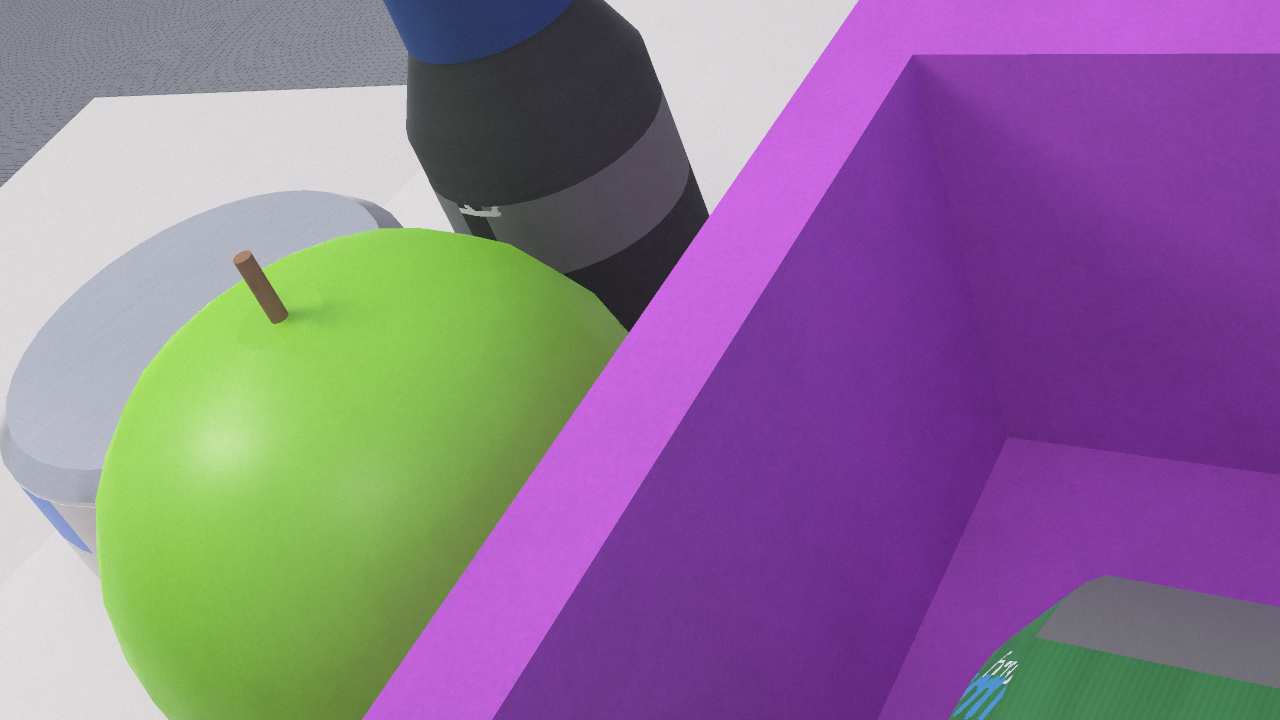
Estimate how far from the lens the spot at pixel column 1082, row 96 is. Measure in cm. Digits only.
19.3
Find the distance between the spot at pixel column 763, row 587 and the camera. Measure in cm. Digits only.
18.3
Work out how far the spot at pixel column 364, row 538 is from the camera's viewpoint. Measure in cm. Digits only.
18.2
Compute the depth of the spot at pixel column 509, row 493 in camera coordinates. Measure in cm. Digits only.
18.7
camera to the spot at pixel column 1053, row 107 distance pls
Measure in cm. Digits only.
19.7
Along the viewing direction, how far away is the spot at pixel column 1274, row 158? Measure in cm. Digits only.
18.7
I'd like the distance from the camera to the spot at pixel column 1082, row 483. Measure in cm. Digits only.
23.4
